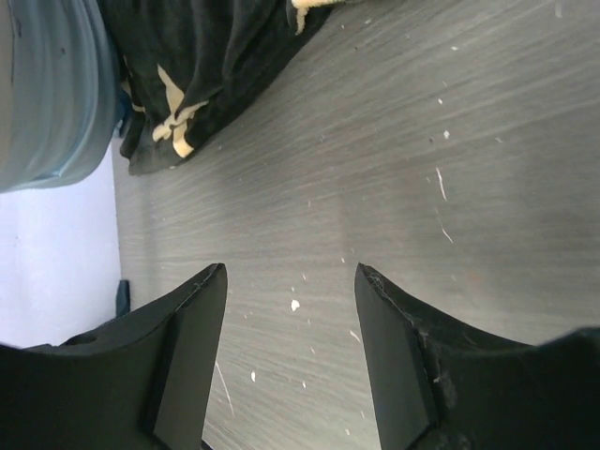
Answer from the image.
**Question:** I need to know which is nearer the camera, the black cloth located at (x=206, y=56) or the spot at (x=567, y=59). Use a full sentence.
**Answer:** The black cloth located at (x=206, y=56) and the spot at (x=567, y=59) differ in depth, and the closer of them is the spot at (x=567, y=59).

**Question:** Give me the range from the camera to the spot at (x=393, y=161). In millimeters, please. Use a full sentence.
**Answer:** The range from the camera to the spot at (x=393, y=161) is 211 mm.

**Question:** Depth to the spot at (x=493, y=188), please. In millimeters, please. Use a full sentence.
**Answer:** From where the picture was taken, the spot at (x=493, y=188) is about 168 mm away.

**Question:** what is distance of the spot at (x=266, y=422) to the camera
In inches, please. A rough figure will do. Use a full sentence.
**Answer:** In this image, the depth of the spot at (x=266, y=422) is roughly 13 in.

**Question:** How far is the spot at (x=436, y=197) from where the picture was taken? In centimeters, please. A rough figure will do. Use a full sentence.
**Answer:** The z-distance from the camera to the spot at (x=436, y=197) is 19 cm.

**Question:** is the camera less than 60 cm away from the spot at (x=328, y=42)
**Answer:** yep

